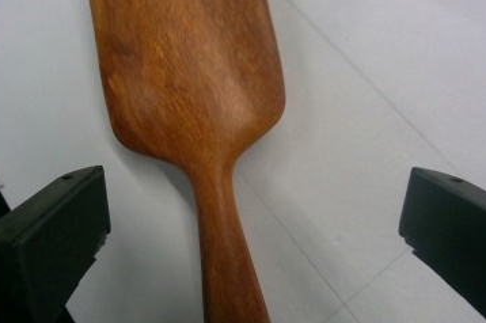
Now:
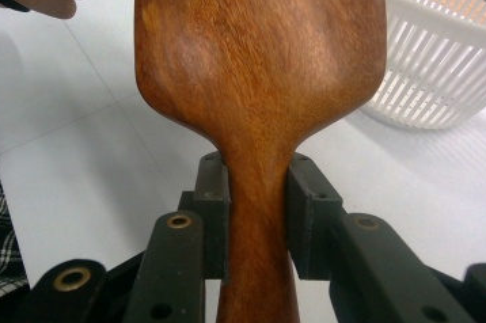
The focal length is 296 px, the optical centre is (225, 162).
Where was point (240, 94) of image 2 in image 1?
moved
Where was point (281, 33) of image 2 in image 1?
moved
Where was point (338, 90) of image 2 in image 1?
moved
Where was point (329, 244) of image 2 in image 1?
on the gripper
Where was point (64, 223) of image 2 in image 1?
[2, 78]
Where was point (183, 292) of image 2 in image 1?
on the gripper
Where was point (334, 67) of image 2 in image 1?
moved
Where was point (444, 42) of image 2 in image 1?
out of view
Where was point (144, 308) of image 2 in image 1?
on the gripper
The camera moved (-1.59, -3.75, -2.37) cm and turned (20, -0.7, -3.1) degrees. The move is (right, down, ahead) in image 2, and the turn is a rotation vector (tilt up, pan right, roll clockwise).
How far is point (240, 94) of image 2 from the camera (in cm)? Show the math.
Match in image 1: it moved, so can't triangulate
Depth ≈ 8.2 cm
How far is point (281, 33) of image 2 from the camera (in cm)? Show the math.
Match in image 1: it moved, so can't triangulate
Depth ≈ 8.1 cm
